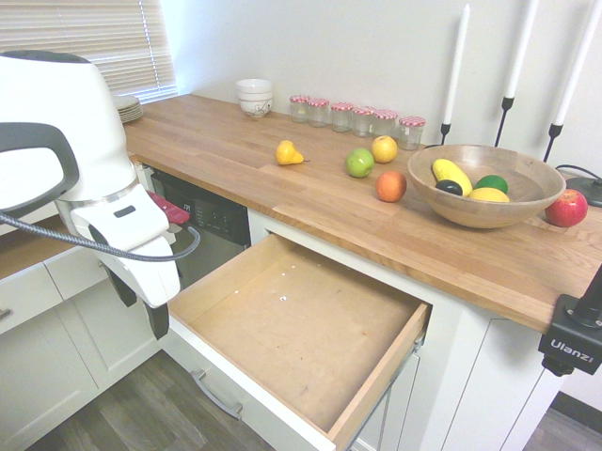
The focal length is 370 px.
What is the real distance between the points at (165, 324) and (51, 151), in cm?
26.8
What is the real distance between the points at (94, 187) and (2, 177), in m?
0.083
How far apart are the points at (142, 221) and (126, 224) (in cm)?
1.5
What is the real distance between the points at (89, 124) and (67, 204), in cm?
9.0
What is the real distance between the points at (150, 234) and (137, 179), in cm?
7.6
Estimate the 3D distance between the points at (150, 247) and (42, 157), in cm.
12.8
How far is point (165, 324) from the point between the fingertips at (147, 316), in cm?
5.2
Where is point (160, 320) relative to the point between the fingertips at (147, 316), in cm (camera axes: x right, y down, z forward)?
3.7, -0.5, -4.7
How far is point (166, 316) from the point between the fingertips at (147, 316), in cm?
6.1
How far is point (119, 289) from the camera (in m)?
0.526
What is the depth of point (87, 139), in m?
0.347
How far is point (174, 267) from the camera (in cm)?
41.0
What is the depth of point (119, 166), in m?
0.387
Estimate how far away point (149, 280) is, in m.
0.390
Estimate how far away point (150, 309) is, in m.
0.456
